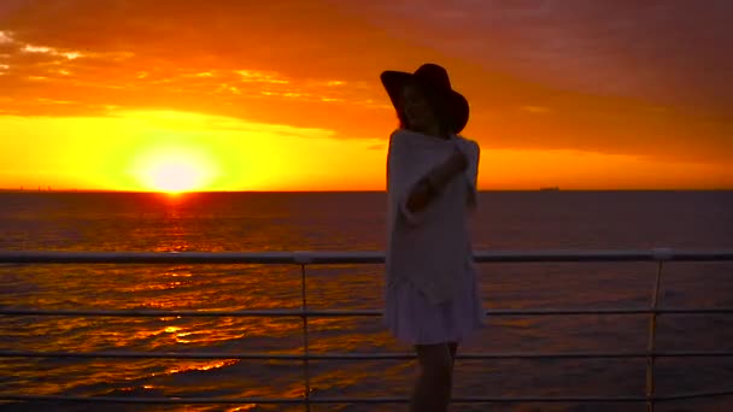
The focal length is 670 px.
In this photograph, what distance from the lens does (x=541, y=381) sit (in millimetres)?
12180

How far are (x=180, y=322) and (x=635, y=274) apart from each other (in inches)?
864

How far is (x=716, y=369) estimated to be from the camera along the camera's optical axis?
13.2 m

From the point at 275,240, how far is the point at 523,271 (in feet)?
86.7

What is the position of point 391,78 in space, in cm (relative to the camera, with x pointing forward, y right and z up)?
(245, 9, 46)

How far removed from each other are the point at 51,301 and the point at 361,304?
1072 cm

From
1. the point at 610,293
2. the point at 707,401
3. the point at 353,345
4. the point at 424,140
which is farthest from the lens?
the point at 610,293

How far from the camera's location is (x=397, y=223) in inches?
93.1

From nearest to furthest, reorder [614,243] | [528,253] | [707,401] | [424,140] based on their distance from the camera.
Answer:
[424,140] < [528,253] < [707,401] < [614,243]

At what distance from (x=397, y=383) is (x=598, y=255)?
9.06 metres

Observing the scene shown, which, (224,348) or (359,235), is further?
(359,235)

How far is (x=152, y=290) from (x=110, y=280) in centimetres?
365

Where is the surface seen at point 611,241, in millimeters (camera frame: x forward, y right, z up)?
(52188, 19080, -2766)

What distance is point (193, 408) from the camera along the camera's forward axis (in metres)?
10.6

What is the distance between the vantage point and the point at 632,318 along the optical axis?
1941 cm

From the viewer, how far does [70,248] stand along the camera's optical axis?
47750 millimetres

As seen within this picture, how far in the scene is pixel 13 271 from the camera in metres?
32.3

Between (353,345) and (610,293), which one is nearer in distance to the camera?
(353,345)

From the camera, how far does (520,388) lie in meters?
11.6

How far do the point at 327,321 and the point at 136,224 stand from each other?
217 ft

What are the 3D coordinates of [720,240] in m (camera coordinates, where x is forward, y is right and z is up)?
(53.53, 28.23, -2.74)

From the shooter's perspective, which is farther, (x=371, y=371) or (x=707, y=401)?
(x=371, y=371)

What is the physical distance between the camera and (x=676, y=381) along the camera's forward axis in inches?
490
